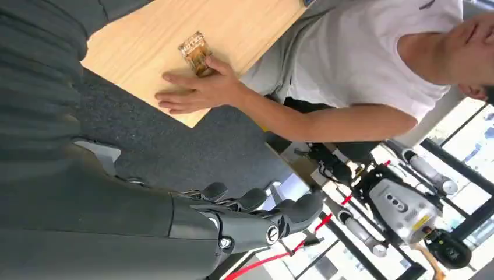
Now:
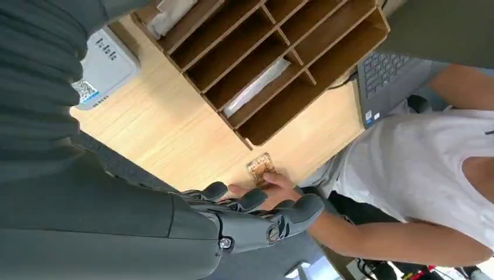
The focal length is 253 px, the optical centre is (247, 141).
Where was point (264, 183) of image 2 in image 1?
[206, 71]
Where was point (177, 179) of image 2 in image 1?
[99, 63]
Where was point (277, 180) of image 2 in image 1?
[215, 64]
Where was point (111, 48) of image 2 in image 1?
out of view
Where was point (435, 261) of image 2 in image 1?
[373, 132]
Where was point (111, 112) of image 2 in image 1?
out of view
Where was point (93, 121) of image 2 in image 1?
out of view
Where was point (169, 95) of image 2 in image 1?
out of view
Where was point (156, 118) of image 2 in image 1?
out of view
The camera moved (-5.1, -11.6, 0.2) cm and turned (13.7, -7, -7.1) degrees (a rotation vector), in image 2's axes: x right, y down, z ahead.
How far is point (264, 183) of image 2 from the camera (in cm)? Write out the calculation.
Same point in image 1: (206, 71)
Lens distortion: small
With the camera's turn undone = (206, 71) rotated by (-13.7, 7, 7.1) degrees = (243, 131)
Shift in y = 131 - 183 = -52 px
Pixels from centre = 131 - 141 = -10 px
Depth = (focal length * move down - pixels from centre * move ahead) / shift = (253 * (-11.6) - (-10) * 0.2) / (-52) = (-2934.8 - (-2)) / (-52) = -2932.8 / (-52) = 56.4 cm
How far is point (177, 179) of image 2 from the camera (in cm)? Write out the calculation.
Same point in image 1: (99, 63)
Lens distortion: small
With the camera's turn undone = (99, 63) rotated by (-13.7, 7, 7.1) degrees = (150, 114)
Shift in y = 114 - 179 = -65 px
Pixels from centre = 114 - 141 = -27 px
Depth = (focal length * move down - pixels from centre * move ahead) / shift = (253 * (-11.6) - (-27) * 0.2) / (-65) = (-2934.8 - (-5.4)) / (-65) = -2929.4 / (-65) = 45.1 cm
